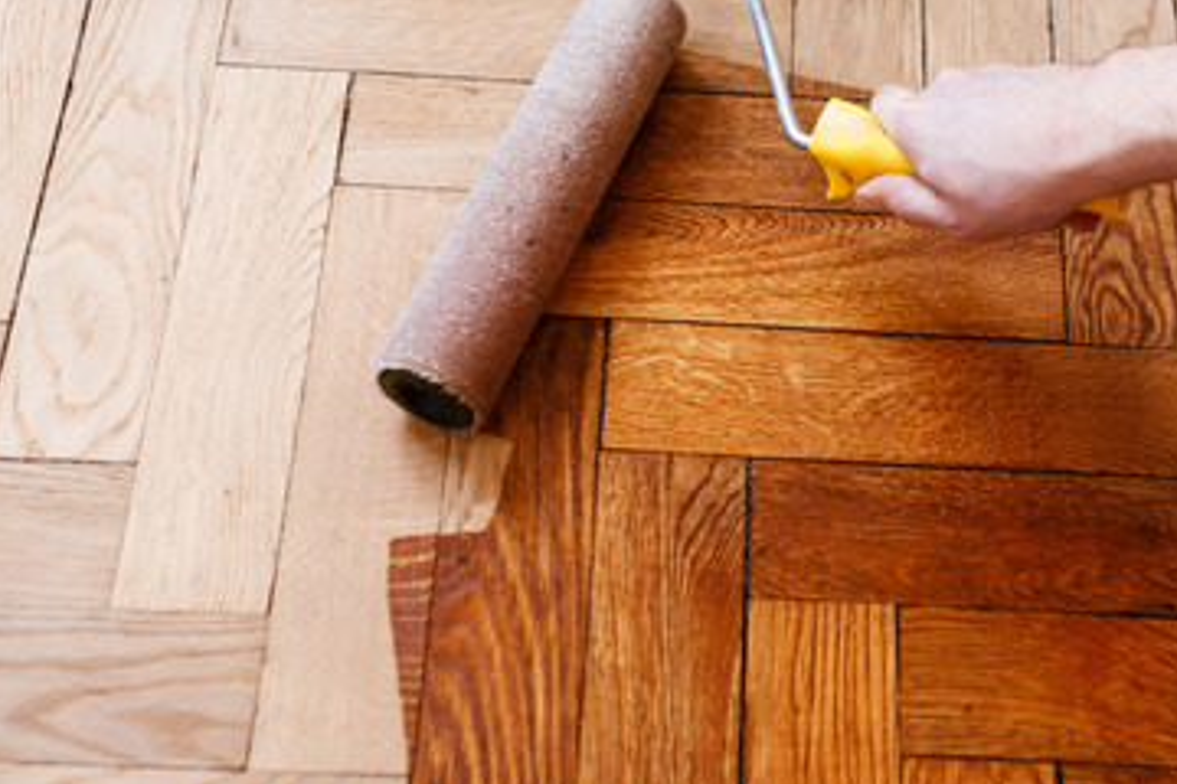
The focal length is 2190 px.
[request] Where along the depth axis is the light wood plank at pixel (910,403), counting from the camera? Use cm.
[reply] 102.4 centimetres
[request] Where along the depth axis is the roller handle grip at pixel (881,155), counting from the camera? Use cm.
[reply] 94.9 centimetres
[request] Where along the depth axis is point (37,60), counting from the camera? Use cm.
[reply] 107.5 centimetres
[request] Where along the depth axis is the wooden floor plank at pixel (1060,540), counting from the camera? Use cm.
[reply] 100.0 centimetres
